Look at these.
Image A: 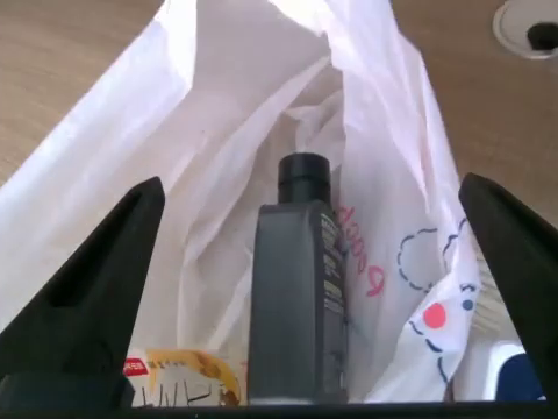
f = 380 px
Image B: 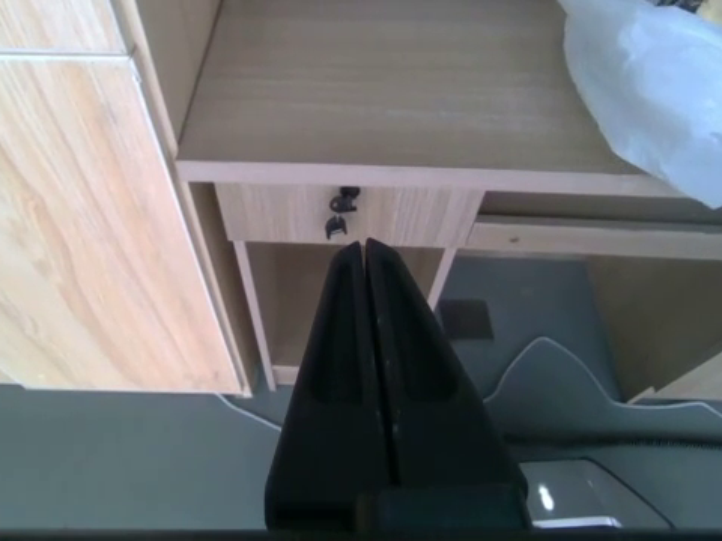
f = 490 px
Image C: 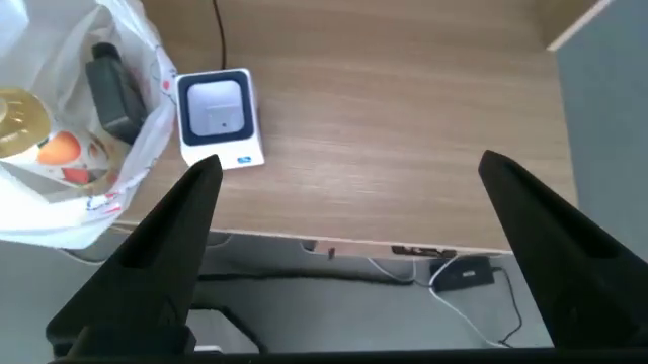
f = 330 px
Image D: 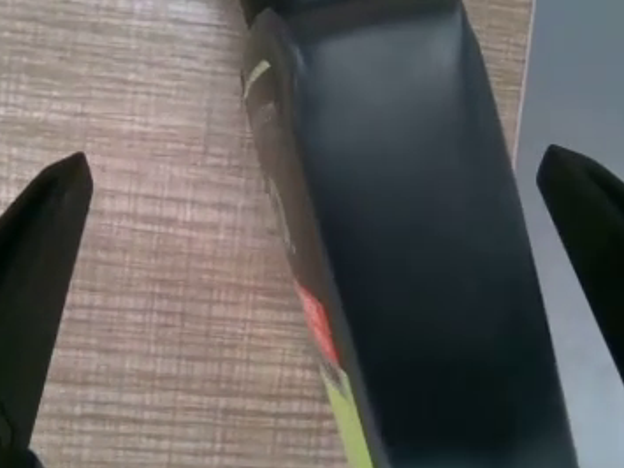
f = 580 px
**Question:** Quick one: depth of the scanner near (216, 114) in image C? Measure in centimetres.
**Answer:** 40.7 cm

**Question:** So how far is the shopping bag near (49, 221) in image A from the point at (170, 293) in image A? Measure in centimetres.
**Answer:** 8.4 cm

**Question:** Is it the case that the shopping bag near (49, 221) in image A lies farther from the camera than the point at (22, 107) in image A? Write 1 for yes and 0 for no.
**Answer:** 0

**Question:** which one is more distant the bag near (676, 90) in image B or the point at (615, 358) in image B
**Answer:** the point at (615, 358) in image B

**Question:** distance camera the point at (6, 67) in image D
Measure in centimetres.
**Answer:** 13.5 cm

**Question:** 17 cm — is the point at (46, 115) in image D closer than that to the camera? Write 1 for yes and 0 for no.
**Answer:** 1

